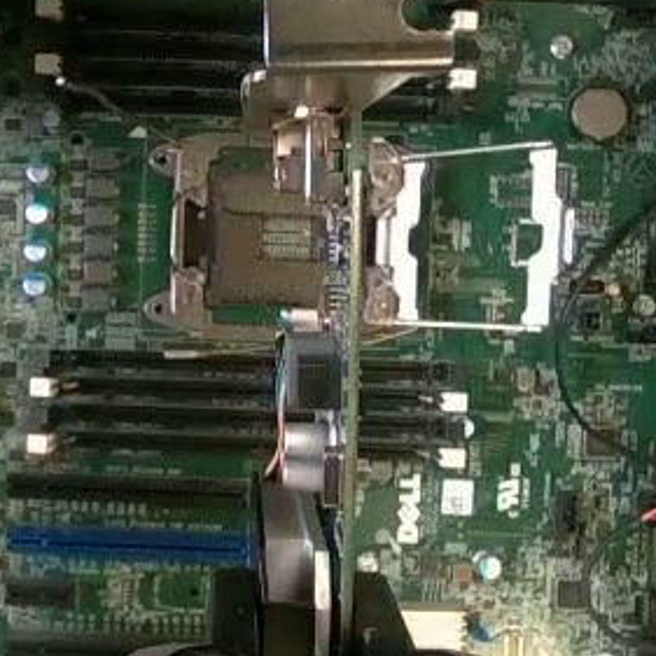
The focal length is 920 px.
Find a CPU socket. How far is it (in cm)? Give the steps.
Position in the image: (248, 253)
Endpoints: (235, 336), (241, 133)
Size in the image = √((241 - 235)² + (336 - 133)²) = 203 px
Actual size ≈ 7.5 cm
Depth = focal length × actual size / size in the image = 920 × 7.5 / 203 = 34.0 cm
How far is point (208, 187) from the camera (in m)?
0.337
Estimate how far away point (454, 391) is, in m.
0.339
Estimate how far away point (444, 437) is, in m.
0.335
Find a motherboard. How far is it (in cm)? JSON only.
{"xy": [108, 260], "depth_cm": 34.0}
